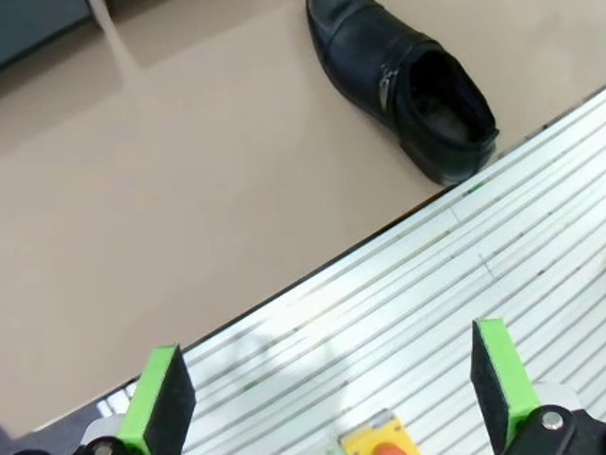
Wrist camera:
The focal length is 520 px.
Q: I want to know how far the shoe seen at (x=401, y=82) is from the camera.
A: 0.464 m.
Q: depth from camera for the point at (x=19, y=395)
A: 0.471 m.
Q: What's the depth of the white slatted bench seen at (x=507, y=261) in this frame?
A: 0.674 m.
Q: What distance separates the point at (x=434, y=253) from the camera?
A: 0.669 m.
